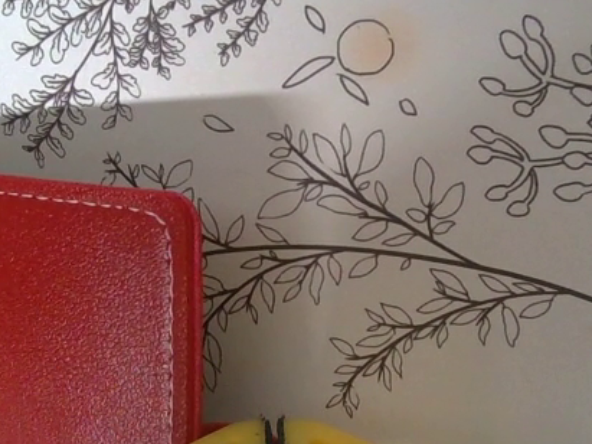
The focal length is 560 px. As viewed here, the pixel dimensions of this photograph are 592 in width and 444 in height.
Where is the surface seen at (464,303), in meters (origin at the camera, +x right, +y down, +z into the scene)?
(0.028, 0.014, 0.096)

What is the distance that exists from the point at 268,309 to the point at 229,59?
0.146ft

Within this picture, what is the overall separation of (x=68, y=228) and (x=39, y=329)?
0.062 feet

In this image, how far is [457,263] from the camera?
0.312 ft

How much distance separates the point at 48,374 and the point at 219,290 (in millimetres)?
33

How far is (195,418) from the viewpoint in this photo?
0.086m

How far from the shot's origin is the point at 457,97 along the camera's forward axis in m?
0.091

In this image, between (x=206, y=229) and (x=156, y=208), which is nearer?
(x=156, y=208)

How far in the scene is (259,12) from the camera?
9.4 centimetres

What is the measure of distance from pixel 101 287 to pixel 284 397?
41mm

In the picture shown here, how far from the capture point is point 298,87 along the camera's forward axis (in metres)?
0.095

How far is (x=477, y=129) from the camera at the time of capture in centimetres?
9.1

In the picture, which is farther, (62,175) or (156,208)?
(62,175)

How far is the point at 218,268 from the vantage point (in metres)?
0.103

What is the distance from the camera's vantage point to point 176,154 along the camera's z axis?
0.330 ft

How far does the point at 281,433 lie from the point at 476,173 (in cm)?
5.1

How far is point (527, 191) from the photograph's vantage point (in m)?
0.091

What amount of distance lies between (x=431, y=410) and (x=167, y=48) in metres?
0.079

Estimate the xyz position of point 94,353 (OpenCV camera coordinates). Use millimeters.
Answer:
(-32, 21, 88)

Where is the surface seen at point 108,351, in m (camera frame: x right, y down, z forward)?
(-0.029, 0.020, 0.087)
